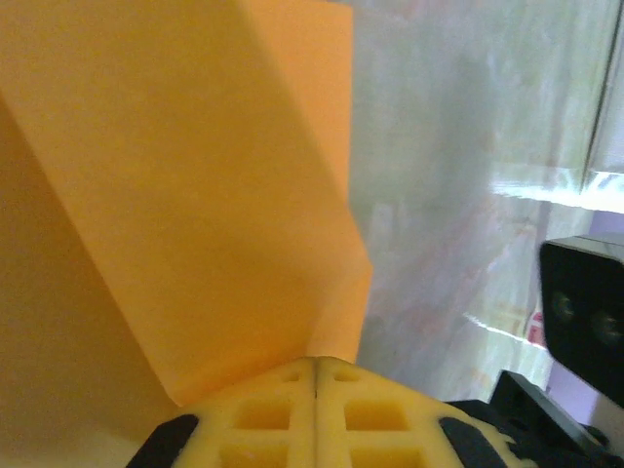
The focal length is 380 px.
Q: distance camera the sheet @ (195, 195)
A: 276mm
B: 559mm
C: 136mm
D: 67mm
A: D: 67mm
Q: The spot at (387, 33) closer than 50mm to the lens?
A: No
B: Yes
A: A: No
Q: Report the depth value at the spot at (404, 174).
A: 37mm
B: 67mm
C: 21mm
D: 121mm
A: D: 121mm
